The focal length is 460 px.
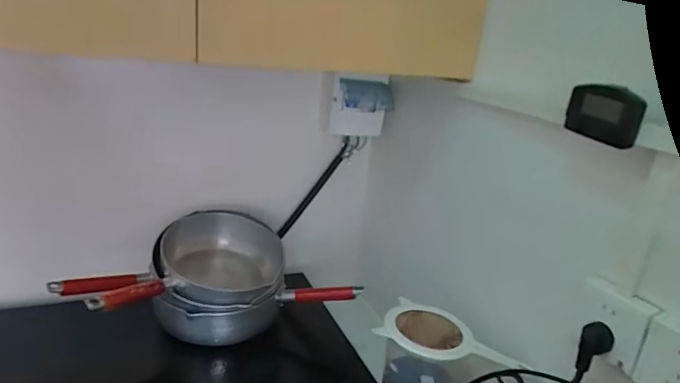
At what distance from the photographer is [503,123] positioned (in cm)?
92.3

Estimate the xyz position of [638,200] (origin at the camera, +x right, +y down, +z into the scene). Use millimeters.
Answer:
(351, 10, 546)

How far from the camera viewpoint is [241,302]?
811 mm

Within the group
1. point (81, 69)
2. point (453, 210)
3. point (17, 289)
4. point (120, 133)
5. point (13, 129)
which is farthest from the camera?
point (453, 210)

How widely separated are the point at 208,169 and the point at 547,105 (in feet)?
2.292

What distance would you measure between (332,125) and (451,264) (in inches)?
18.82

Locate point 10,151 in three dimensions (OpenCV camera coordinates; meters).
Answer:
(-0.549, -0.067, 0.774)

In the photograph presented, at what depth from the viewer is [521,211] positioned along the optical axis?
3.421 feet

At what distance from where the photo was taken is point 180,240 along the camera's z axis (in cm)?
93.6

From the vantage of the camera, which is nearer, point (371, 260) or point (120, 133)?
point (120, 133)

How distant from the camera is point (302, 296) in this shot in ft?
2.884

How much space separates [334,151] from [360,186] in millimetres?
114

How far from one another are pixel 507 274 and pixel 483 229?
4.81 inches

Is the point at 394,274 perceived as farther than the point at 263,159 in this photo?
Yes

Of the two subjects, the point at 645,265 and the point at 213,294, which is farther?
the point at 213,294

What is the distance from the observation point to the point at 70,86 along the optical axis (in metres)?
0.652

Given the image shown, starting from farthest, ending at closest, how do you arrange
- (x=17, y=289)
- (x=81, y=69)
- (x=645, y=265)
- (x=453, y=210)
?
(x=453, y=210)
(x=17, y=289)
(x=81, y=69)
(x=645, y=265)

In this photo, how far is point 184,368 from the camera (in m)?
0.875

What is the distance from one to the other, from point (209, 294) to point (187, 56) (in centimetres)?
39.1

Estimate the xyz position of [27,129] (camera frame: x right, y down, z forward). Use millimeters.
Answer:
(-500, -98, 743)

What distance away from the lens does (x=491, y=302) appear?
116.0cm

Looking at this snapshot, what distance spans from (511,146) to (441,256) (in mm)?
353

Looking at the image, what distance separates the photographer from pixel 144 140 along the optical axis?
0.888 meters
